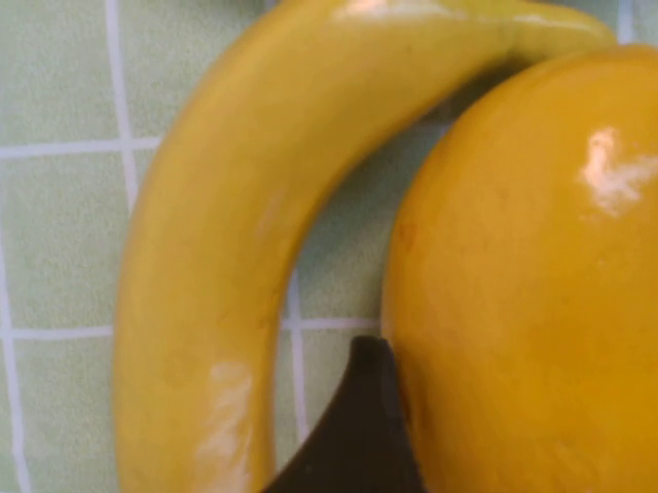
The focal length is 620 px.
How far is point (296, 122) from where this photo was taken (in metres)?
0.119

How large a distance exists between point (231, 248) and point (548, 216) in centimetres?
6.1

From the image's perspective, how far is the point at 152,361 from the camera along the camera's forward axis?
0.133 m

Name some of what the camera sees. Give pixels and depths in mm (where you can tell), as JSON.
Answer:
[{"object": "banana", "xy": [205, 276], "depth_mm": 127}, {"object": "fruit", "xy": [524, 298]}]

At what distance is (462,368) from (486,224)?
2.5 cm

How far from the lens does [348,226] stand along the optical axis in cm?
15.8

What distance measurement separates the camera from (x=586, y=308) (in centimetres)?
9.9

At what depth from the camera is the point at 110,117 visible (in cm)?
15.8

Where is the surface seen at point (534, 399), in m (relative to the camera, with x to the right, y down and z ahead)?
(0.034, 0.023, 0.101)

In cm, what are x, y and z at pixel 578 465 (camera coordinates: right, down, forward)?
(4.0, 3.4, 9.9)

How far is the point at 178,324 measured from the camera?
13.0 centimetres

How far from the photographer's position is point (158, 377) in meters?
0.133

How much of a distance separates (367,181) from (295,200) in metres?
0.033

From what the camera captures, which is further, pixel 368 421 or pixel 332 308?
pixel 332 308

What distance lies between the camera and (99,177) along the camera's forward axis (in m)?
0.162

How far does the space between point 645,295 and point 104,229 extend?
129 millimetres

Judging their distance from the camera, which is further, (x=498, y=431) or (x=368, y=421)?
(x=498, y=431)

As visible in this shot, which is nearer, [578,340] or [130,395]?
[578,340]
